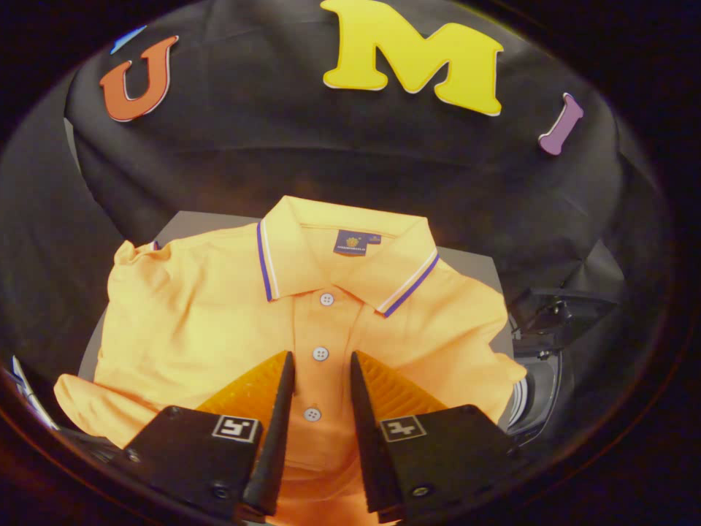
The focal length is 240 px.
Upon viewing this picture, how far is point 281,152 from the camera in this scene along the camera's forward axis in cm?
45.1

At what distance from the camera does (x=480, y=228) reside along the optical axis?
636 mm

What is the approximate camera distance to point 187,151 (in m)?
0.409

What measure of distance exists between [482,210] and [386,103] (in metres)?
0.417

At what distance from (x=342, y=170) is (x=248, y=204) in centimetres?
27.9

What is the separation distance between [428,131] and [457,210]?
271mm

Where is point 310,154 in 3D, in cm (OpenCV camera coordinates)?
(-8.1, -27.4, 46.0)

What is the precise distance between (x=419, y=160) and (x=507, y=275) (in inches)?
24.65

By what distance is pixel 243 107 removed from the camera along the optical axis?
1.119 feet

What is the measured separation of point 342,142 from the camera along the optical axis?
435 millimetres

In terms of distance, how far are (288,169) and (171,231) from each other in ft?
1.186

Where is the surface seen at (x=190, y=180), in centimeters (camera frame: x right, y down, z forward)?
(-42.1, -26.2, 48.6)

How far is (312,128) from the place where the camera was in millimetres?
405

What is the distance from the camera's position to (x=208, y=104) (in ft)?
1.031

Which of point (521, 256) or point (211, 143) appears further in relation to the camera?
point (521, 256)

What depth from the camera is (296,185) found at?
532 millimetres

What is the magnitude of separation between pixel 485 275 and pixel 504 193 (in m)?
0.489

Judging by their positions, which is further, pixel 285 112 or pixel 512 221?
pixel 512 221

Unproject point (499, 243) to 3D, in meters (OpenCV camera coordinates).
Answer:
(0.508, -0.076, 0.679)

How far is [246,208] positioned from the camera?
58.8 centimetres
